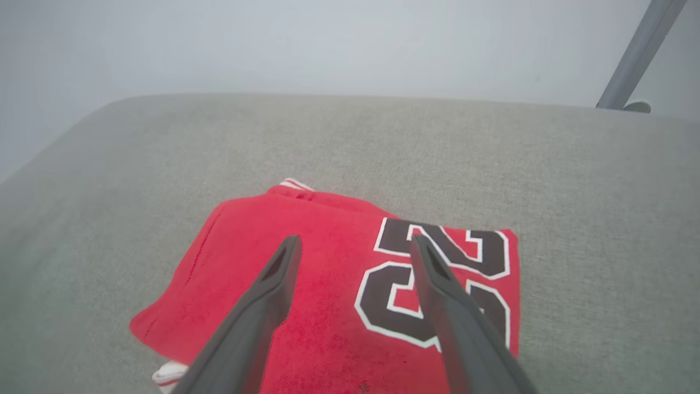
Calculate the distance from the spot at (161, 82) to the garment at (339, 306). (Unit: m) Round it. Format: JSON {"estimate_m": 0.84}
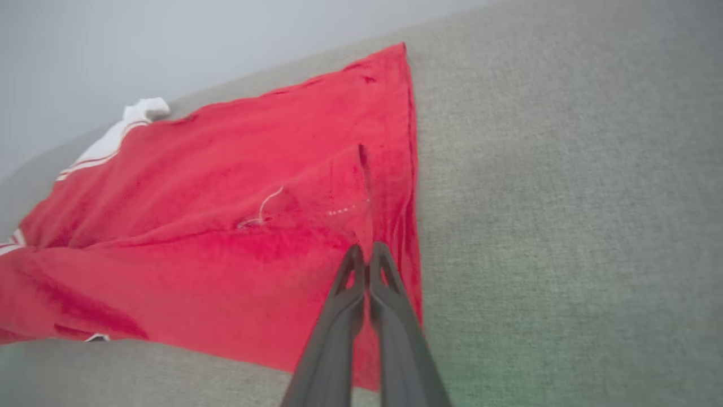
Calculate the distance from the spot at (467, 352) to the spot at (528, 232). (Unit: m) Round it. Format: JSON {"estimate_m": 0.07}
